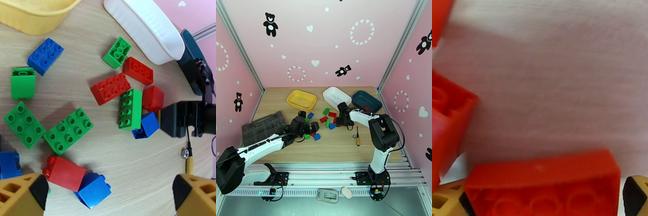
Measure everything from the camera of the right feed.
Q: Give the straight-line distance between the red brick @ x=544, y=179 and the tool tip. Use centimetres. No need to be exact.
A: About 2 cm straight-line.
